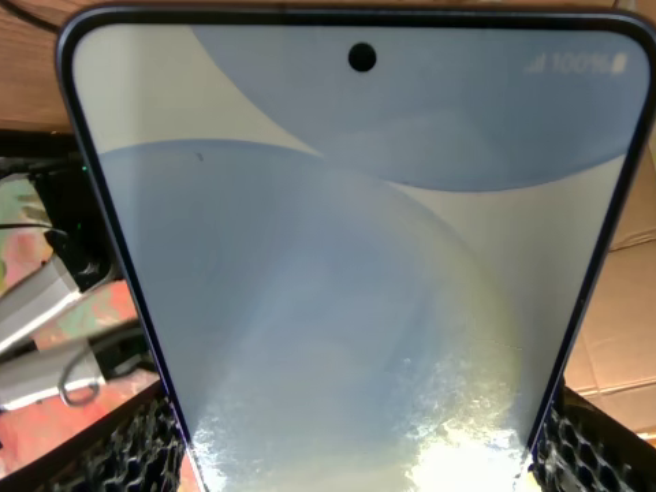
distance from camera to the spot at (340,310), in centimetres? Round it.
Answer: 7 centimetres
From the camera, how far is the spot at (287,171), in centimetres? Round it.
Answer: 6 centimetres
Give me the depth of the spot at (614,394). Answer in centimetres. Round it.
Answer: 95 centimetres
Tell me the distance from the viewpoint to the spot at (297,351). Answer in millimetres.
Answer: 78 millimetres
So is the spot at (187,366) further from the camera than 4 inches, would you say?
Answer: no
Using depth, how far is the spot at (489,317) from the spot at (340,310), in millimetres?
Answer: 25 millimetres
